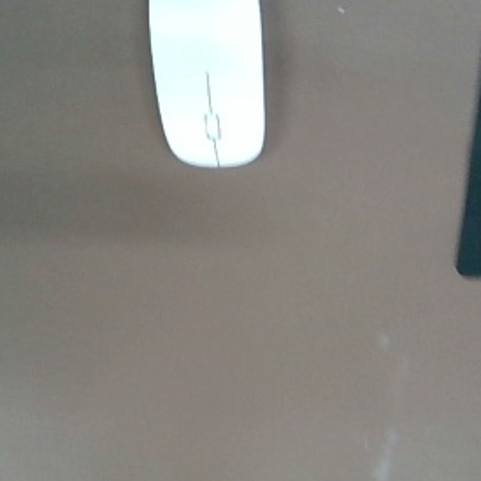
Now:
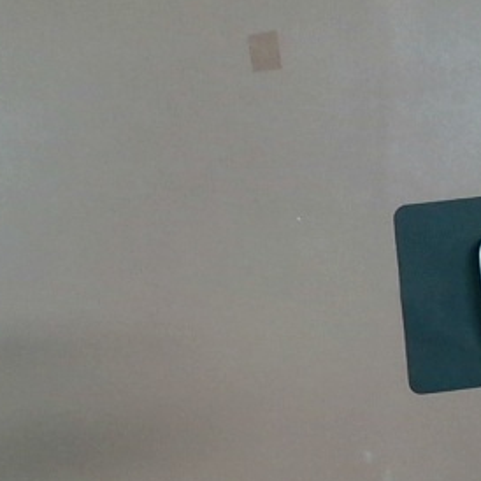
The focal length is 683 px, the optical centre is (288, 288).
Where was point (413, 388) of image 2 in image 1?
[459, 269]
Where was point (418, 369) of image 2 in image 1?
[472, 247]
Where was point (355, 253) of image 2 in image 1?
[418, 77]
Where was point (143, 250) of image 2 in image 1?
[98, 32]
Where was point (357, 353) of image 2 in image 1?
[394, 217]
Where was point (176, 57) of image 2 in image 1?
out of view
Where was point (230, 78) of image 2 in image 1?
out of view
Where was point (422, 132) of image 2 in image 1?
out of view
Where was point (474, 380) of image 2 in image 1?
out of view
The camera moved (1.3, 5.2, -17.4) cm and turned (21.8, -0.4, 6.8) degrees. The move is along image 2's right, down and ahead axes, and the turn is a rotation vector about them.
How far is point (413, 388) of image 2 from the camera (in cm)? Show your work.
Same point in image 1: (459, 269)
Lens distortion: small
Corrected for the turn = (459, 269) rotated by (-21.8, 0.4, -6.8) degrees = (487, 516)
Parallax in y = 516 - 388 = 128 px
Pixels from centre = 516 - 288 = 228 px
Depth = (focal length * move down - pixels from centre * move ahead) / parallax = (683 * 5.2 - 228 * (-17.4)) / 128 = (3551.6 - (-3967.2)) / 128 = 7518.8 / 128 = 58.7 cm
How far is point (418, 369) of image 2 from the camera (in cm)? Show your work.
Same point in image 1: (472, 247)
Lens distortion: small
Corrected for the turn = (472, 247) rotated by (-21.8, 0.4, -6.8) degrees = (495, 491)
Parallax in y = 491 - 369 = 122 px
Pixels from centre = 491 - 288 = 203 px
Depth = (focal length * move down - pixels from centre * move ahead) / parallax = (683 * 5.2 - 203 * (-17.4)) / 122 = (3551.6 - (-3532.2)) / 122 = 7083.8 / 122 = 58.1 cm
